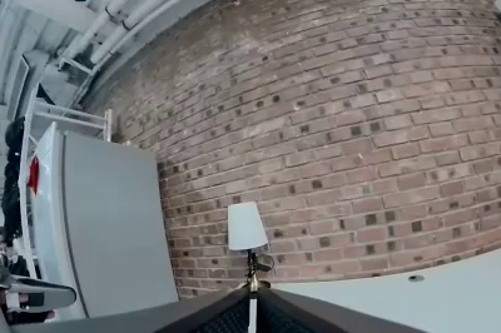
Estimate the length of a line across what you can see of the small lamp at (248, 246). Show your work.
Real span ≈ 13.3 cm
Endpoints: (228, 246), (262, 246)
Span in the image = 262 - 228 = 34 px
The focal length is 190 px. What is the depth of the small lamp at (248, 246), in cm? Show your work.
Distance = focal length × real span / span in the image = 190 × 13.3 / 34 = 74.3 cm
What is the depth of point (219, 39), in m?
0.907
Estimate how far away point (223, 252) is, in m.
0.905
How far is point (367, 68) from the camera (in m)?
0.644
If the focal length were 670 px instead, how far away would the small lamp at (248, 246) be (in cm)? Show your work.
Distance = focal length × real span / span in the image = 670 × 13.3 / 34 = 262.1 cm
